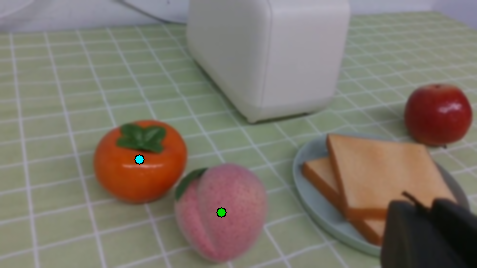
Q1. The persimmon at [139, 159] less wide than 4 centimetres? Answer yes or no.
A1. No.

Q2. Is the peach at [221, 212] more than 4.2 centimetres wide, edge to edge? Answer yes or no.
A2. Yes.

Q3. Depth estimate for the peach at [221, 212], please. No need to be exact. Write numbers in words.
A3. Thirty-four centimetres.

